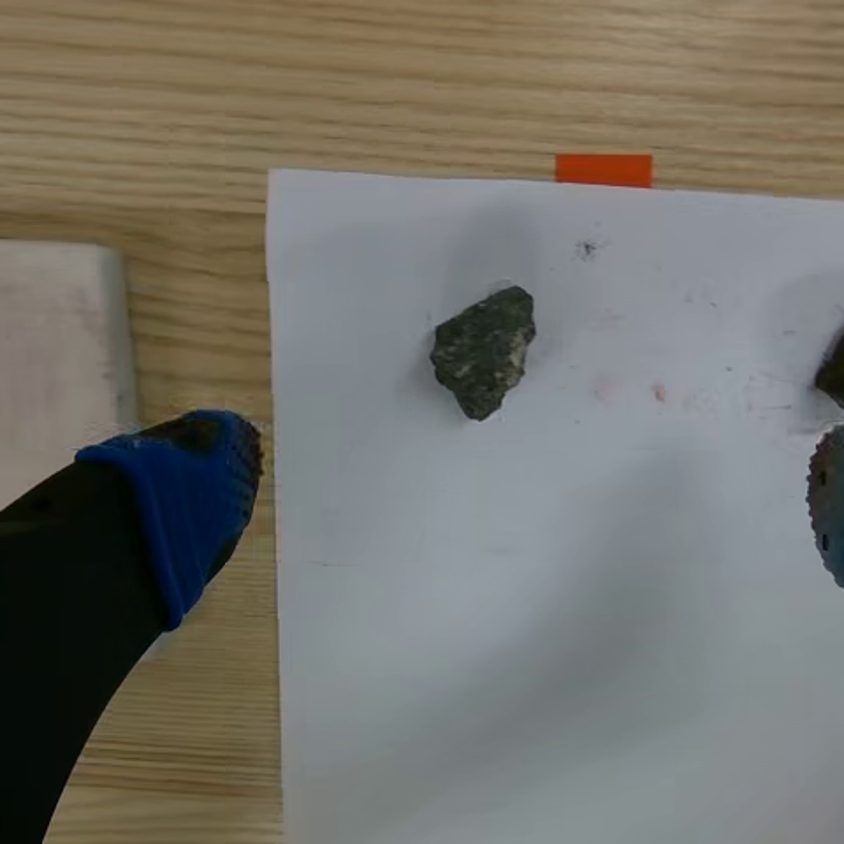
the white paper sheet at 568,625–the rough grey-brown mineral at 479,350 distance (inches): 3.3
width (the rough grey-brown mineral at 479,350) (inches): 0.9
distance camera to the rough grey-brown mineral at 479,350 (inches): 5.4
